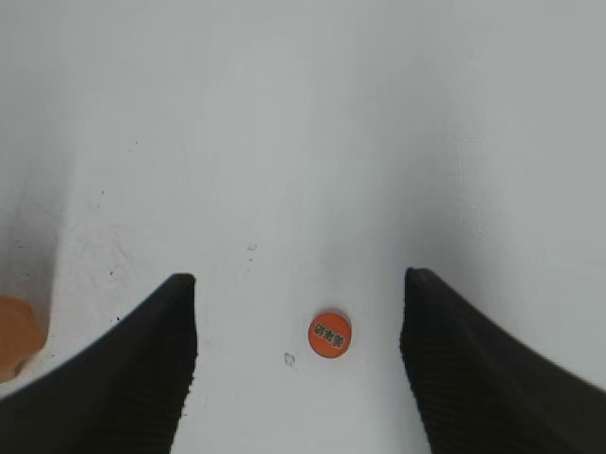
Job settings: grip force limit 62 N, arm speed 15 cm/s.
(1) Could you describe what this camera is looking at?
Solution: The view looks onto a pale, mostly empty surface with a few scuffs and dark specks. A small round reddish-orange object sits between two blurry dark gripper fingers. Part of another orange-brown object shows at the left edge.
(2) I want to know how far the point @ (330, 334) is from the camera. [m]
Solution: Roughly 0.307 m.
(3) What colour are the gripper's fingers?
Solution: They are black.
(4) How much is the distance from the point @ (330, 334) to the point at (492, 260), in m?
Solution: Roughly 0.120 m.
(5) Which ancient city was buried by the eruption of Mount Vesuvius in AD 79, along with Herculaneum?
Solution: Pompeii was buried by that eruption.
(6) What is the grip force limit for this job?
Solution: 62 N
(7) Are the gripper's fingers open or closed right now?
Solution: The gripper is open.
